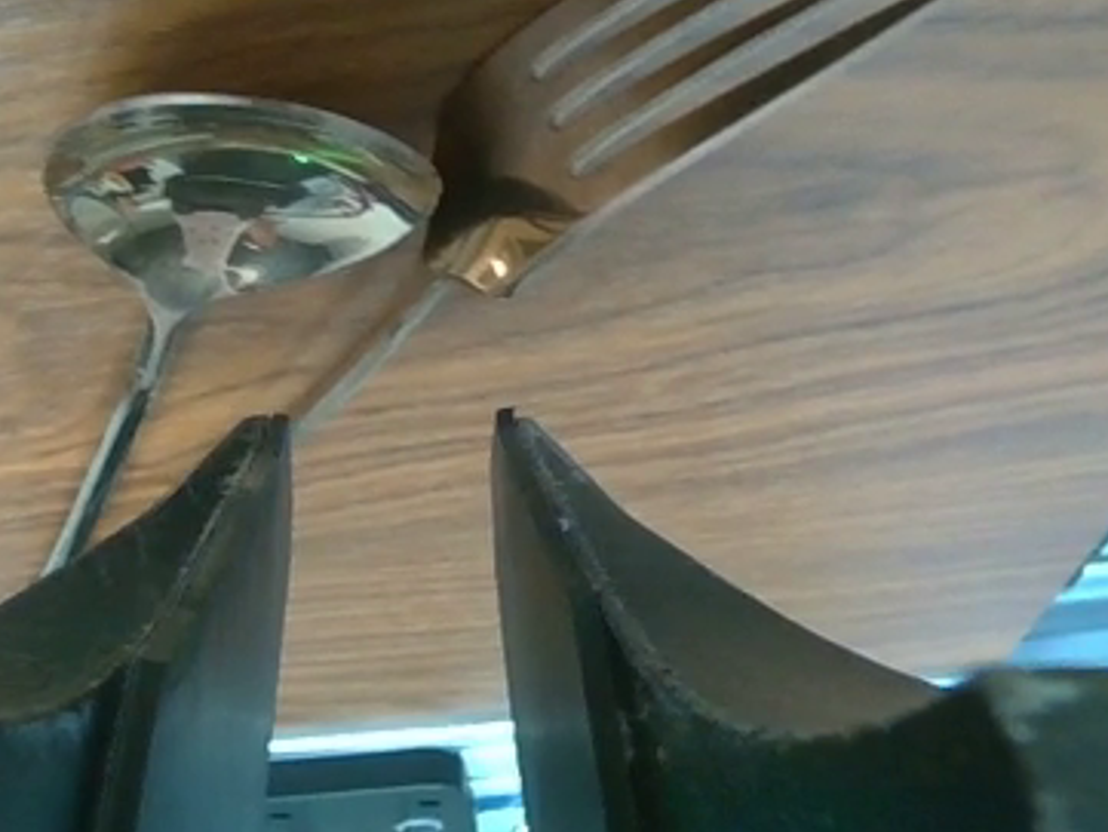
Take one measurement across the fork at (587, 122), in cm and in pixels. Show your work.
Actual size ~ 2.1 cm
Endpoints: (524, 29), (636, 194)
Size in pixels = sqrt((636 - 524)**2 + (194 - 29)**2) = 199 px
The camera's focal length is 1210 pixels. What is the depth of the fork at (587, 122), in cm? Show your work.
Depth = focal length * actual size / size in pixels = 1210 * 2.1 / 199 = 12.8 cm
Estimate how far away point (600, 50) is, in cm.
12.2
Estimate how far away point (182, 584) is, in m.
0.09
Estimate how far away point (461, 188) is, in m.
0.13
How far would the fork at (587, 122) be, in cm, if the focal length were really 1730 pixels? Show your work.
Depth = focal length * actual size / size in pixels = 1730 * 2.1 / 199 = 18.3 cm
